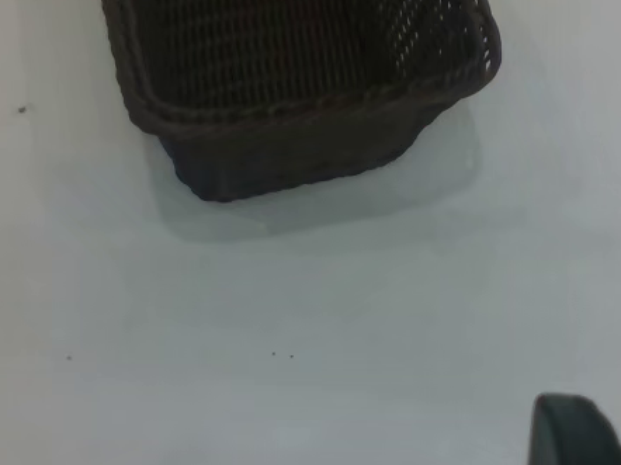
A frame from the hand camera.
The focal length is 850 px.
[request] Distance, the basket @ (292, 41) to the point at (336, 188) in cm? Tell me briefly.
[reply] Approximately 11.8 cm.
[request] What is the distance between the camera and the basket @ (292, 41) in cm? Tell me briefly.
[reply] That's 57.4 cm.
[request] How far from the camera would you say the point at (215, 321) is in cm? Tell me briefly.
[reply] The point at (215, 321) sits about 47.2 cm away.
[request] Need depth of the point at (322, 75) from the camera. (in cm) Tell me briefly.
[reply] Its depth is about 56.1 cm.
